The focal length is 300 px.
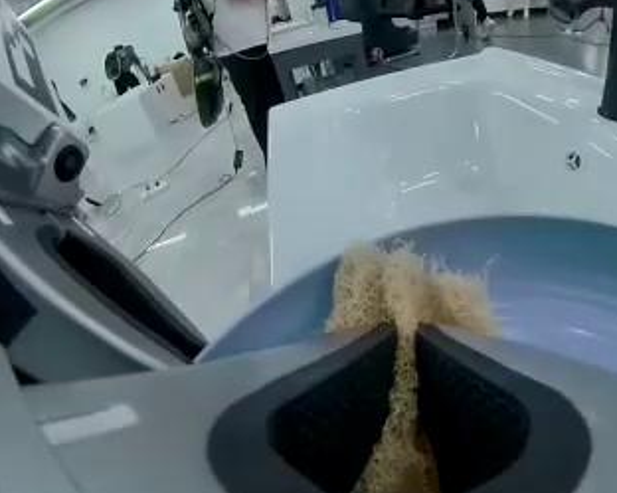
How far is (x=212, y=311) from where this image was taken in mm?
1388

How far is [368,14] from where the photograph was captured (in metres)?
1.82

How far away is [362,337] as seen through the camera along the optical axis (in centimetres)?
10.3

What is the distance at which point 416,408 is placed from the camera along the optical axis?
0.354ft

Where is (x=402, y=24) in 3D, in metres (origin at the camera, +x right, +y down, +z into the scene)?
(0.666, -1.784, 1.916)

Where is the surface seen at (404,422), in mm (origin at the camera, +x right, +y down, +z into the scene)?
(33, 71, 110)

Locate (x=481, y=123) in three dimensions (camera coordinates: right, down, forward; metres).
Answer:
(0.211, -0.150, 0.307)

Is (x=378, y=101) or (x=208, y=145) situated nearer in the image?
(x=378, y=101)

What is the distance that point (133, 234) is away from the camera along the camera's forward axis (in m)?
2.03

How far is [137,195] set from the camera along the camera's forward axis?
2.41 meters

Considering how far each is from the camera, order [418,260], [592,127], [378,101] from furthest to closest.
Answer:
[378,101]
[592,127]
[418,260]

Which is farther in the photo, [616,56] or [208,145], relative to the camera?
[208,145]

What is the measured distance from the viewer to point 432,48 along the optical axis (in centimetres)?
206.2

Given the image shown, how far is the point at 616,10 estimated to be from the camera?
0.11m

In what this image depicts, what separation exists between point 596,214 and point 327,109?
33.8cm

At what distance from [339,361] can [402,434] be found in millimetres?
56

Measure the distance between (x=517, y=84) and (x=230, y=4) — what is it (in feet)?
4.53

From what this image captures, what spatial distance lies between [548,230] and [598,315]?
4.3 cm

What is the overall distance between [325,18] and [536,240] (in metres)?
1.61

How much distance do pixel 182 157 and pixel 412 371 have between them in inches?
112.88

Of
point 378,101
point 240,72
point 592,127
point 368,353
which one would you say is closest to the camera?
point 368,353

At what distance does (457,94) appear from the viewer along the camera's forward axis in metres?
0.32

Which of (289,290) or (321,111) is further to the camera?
(321,111)
